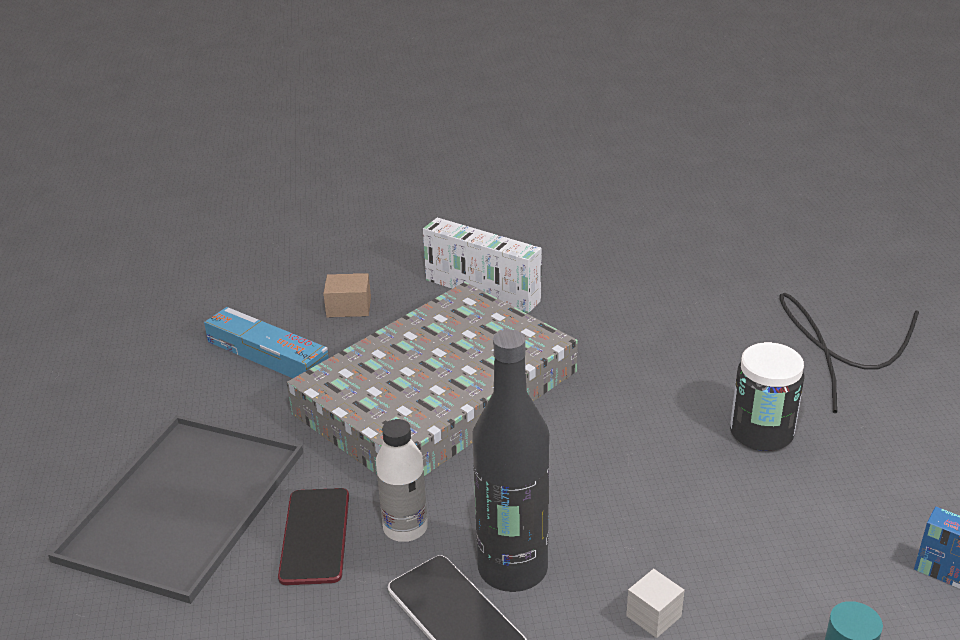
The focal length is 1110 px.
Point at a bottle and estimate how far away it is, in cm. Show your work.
Location: (511, 476)
Edge pixels: (473, 461), (548, 461)
Apparent size = 548 - 473 = 75 px
Actual size ~ 7.3 cm
Depth = focal length * actual size / apparent size = 1110 * 7.3 / 75 = 108.0 cm
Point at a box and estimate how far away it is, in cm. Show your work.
Location: (263, 343)
Edge pixels: (257, 362), (272, 325)
Apparent size = sqrt((272 - 257)**2 + (362 - 325)**2) = 40 px
Actual size ~ 5.4 cm
Depth = focal length * actual size / apparent size = 1110 * 5.4 / 40 = 149.8 cm
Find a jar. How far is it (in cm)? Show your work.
Location: (767, 396)
Edge pixels: (759, 450), (775, 343)
Apparent size = sqrt((775 - 759)**2 + (450 - 343)**2) = 108 px
Actual size ~ 12.9 cm
Depth = focal length * actual size / apparent size = 1110 * 12.9 / 108 = 132.6 cm
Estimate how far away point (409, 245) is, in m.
1.761
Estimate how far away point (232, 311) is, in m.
1.557
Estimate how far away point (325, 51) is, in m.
2.462
